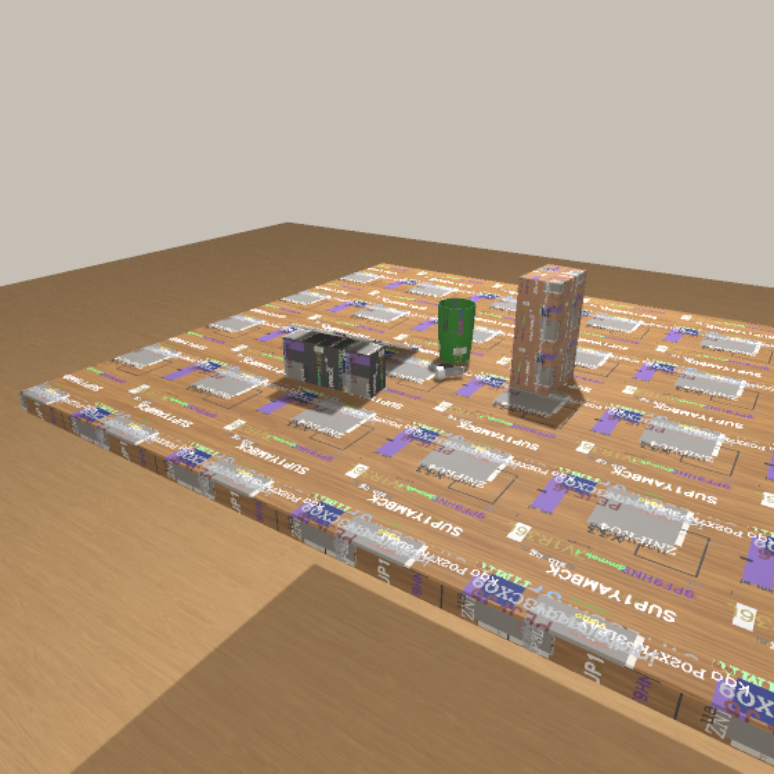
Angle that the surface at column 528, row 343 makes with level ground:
90 degrees
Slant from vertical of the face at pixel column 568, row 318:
0 degrees
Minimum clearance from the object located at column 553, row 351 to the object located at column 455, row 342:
8.7 cm
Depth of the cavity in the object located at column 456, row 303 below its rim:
8.3 cm
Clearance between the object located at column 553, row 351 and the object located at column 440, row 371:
6.6 cm
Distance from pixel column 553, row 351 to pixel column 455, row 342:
16.0 cm
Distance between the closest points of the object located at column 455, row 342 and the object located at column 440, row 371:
4.2 cm
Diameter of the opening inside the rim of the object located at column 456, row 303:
5.3 cm
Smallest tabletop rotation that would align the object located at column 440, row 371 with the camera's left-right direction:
13 degrees
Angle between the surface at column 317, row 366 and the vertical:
0 degrees
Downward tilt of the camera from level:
25 degrees
